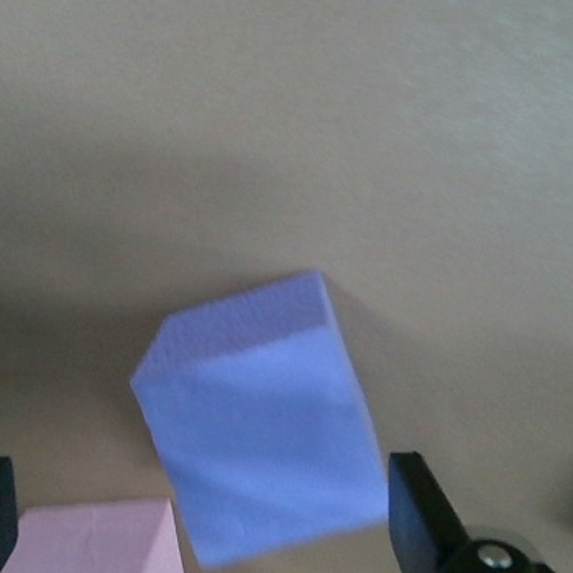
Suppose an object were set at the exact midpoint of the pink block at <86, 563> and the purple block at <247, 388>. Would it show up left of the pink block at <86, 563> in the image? no
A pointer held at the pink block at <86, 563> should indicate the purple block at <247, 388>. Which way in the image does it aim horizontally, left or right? right
